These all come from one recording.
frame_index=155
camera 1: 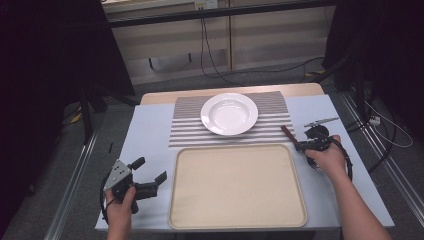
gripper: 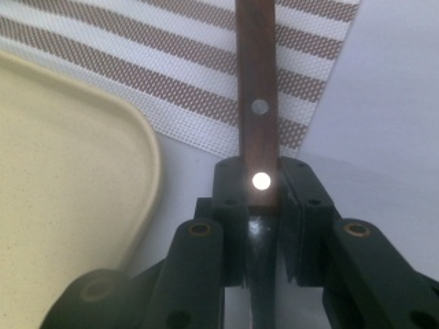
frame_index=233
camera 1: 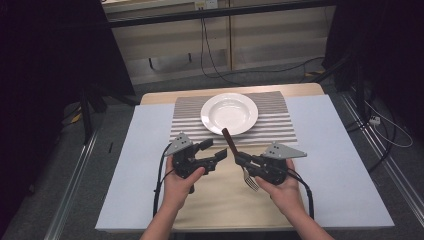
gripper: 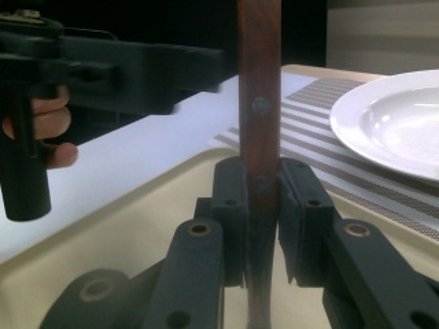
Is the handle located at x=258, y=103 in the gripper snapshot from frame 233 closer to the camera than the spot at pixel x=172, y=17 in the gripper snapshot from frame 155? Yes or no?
Yes
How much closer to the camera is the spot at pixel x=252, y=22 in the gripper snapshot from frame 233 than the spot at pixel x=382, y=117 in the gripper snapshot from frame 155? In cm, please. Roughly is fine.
3 centimeters
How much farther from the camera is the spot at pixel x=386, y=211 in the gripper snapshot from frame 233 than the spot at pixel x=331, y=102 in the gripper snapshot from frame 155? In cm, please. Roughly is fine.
10 centimeters
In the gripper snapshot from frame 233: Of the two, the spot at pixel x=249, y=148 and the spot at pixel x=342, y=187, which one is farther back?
The spot at pixel x=342, y=187
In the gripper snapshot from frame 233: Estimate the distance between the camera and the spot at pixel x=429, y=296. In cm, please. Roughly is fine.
5 centimeters
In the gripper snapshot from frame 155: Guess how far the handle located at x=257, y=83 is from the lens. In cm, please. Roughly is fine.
9 centimeters
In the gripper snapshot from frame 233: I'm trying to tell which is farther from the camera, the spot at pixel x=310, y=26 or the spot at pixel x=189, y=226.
The spot at pixel x=310, y=26
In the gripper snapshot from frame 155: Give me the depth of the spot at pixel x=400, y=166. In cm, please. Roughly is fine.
10 centimeters
